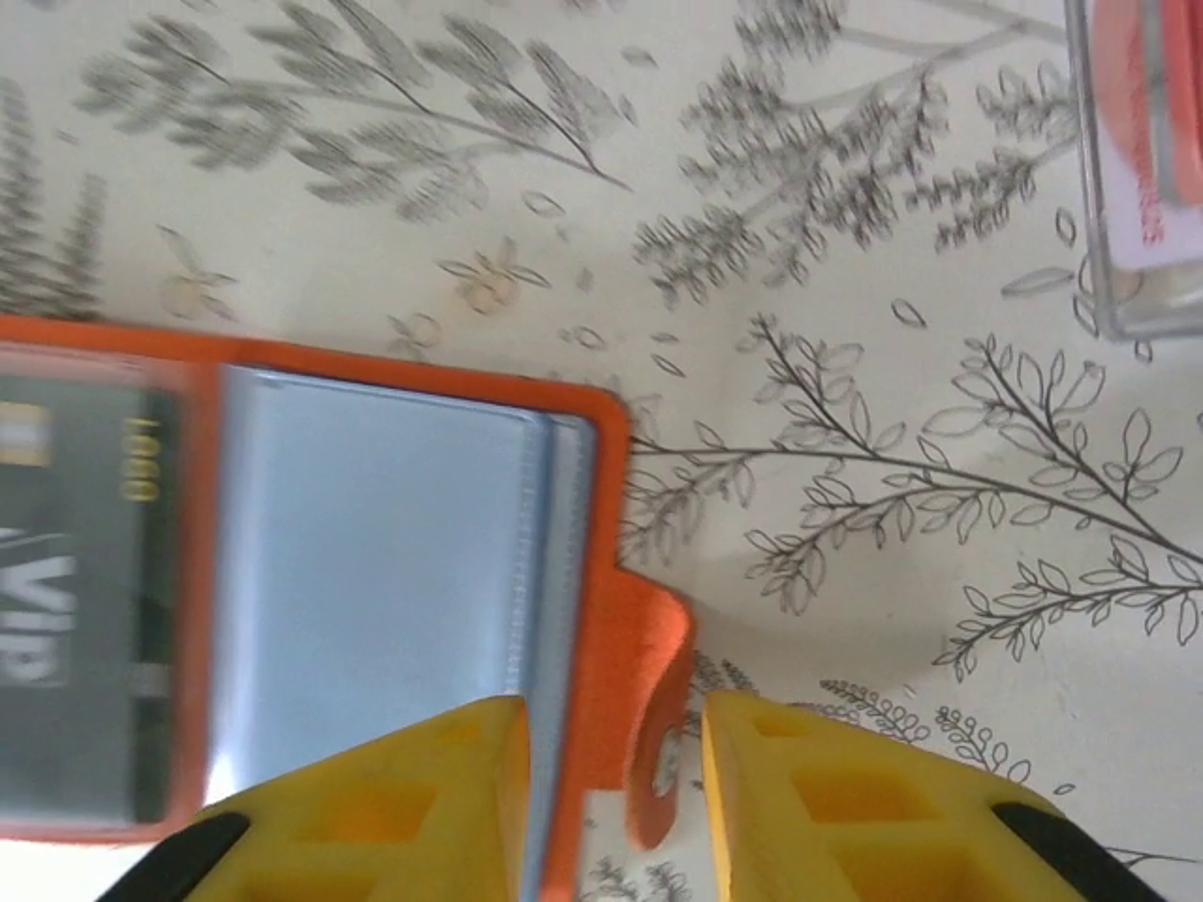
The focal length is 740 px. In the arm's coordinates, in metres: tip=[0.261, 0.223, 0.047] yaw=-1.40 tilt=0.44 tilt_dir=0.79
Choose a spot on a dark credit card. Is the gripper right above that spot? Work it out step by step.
Dark credit card: at (76, 621)
Spot straight below the gripper: (664, 644)
Offset right in the picture: about -0.107 m
Offset up in the picture: about 0.002 m
Picture right, in the arm's axes = (cos(yaw), sin(yaw)) = (cos(-1.40), sin(-1.40)) = (0.170, -0.985)
Picture up, in the arm's axes = (-sin(yaw), cos(yaw)) = (0.985, 0.170)
Move = offset right * picture right + offset up * picture up = -0.107 * (0.170, -0.985) + 0.002 * (0.985, 0.170) = (-0.016, 0.106) m
Goal = tip + move = (0.261, 0.223) + (-0.016, 0.106) = (0.245, 0.329) m
Length of the move = sqrt((-0.016)^2 + 0.106^2) = 0.107 m
Lined up (within 0.02 m)? 0.107 >= 0.02, so no
